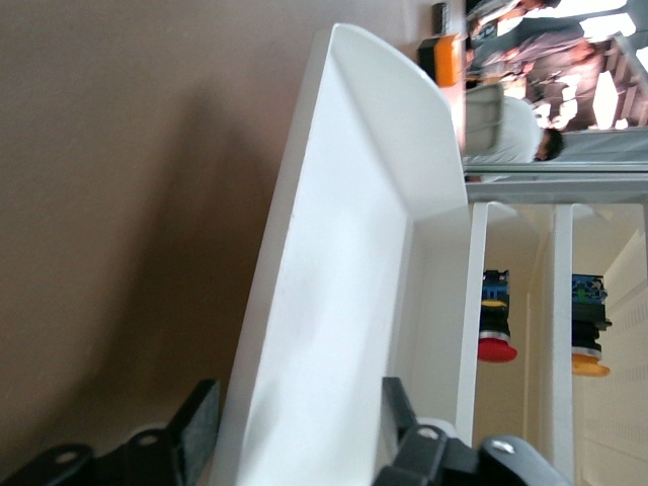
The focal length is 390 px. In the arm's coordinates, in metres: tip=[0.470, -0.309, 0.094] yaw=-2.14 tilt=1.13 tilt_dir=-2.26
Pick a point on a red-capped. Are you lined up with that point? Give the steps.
Red-capped: at (496, 319)
Going straight down, the gripper lands at: (135, 352)
Error right in the picture ≈ 0.220 m
Error up in the picture ≈ -0.037 m (measured parallel to the ground, though from here the point appears above the landing spot)
Picture right, in the arm's axes = (cos(yaw), sin(yaw)) = (cos(-2.14), sin(-2.14)) = (-0.539, -0.842)
Picture up, in the arm's axes = (-sin(yaw), cos(yaw)) = (0.842, -0.539)
Move = error right × picture right + error up × picture up = 0.220 × (-0.539, -0.842) + (-0.037) × (0.842, -0.539) = (-0.150, -0.165) m
New position = tip + move = (0.470, -0.309) + (-0.150, -0.165) = (0.320, -0.474) m
Length of the move = √((-0.150)² + (-0.165)²) = 0.223 m
Lined up (within 0.02 m)? 0.223 ≥ 0.02, so no
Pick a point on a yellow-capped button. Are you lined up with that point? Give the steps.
Yellow-capped button: at (589, 330)
Going straight down, the gripper lands at: (135, 352)
Error right in the picture ≈ 0.222 m
Error up in the picture ≈ -0.037 m (measured parallel to the ground, though from here the point appears above the landing spot)
Picture right, in the arm's axes = (cos(yaw), sin(yaw)) = (cos(-2.14), sin(-2.14)) = (-0.539, -0.842)
Picture up, in the arm's axes = (-sin(yaw), cos(yaw)) = (0.842, -0.539)
Move = error right × picture right + error up × picture up = 0.222 × (-0.539, -0.842) + (-0.037) × (0.842, -0.539) = (-0.151, -0.167) m
New position = tip + move = (0.470, -0.309) + (-0.151, -0.167) = (0.319, -0.476) m
Length of the move = √((-0.151)² + (-0.167)²) = 0.225 m
Lined up (within 0.02 m)? 0.225 ≥ 0.02, so no
